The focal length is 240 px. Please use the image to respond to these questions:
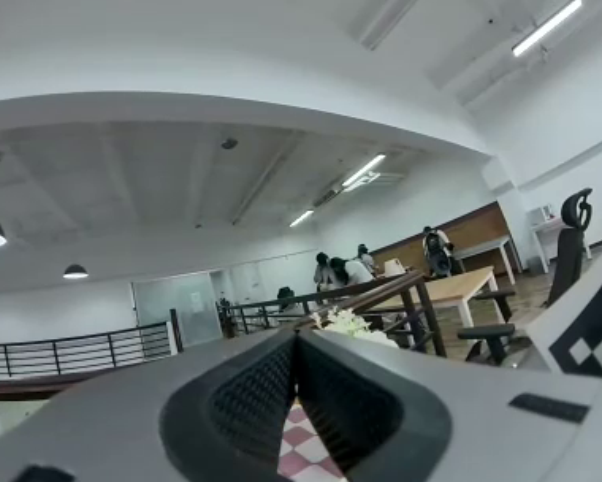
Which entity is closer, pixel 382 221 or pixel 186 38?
pixel 186 38

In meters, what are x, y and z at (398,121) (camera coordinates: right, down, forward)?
(0.908, -1.078, 1.961)

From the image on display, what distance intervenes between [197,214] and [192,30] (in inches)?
190.99

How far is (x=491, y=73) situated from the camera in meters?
2.769

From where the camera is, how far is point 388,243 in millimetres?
5826

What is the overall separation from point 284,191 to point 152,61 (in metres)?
4.438

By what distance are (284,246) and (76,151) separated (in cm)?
510.9

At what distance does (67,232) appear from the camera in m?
4.164

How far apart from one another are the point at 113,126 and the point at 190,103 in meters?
2.397

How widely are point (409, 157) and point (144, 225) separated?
6.448 meters

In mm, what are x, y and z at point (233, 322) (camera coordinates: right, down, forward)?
(-1744, 2174, 6085)

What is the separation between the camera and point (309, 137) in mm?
3720

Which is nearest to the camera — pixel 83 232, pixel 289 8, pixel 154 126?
pixel 289 8

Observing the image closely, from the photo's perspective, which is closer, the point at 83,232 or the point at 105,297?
the point at 83,232

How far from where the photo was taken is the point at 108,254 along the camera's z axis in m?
4.719

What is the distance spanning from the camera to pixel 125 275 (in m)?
4.825

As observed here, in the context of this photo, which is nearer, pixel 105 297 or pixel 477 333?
pixel 477 333

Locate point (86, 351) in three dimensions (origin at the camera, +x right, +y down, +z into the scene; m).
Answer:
(-5.057, 2.806, 4.349)

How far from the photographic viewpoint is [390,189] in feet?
17.857

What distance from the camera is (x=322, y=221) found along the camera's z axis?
23.878 ft

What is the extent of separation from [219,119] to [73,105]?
2.621 ft

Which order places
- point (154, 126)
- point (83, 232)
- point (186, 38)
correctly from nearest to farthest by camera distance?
point (186, 38) < point (154, 126) < point (83, 232)

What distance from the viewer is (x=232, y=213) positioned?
5.955 m
